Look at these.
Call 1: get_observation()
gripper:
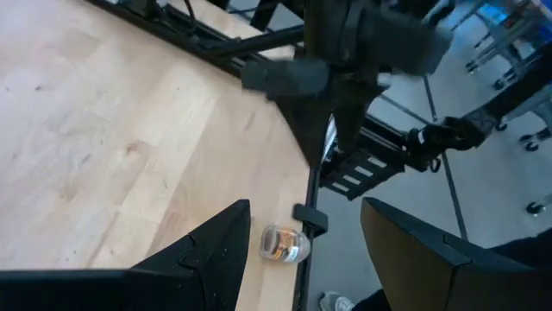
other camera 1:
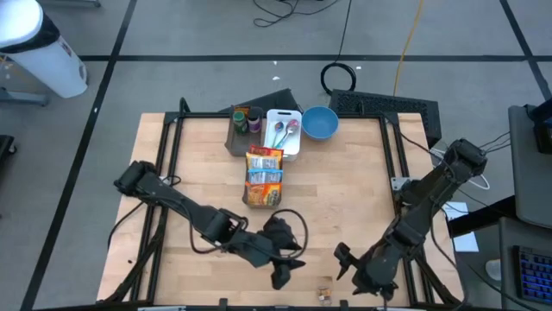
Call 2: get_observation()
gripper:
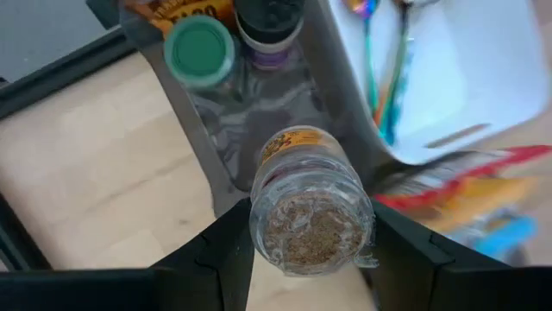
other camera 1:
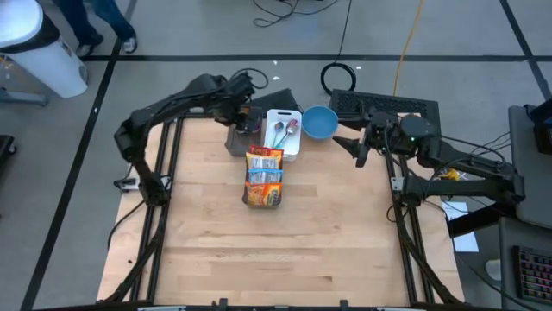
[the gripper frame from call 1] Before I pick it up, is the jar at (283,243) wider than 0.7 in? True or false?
True.

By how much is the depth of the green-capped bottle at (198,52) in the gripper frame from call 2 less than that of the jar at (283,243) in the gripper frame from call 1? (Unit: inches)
6.8

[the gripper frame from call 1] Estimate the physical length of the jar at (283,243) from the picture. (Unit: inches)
2.7

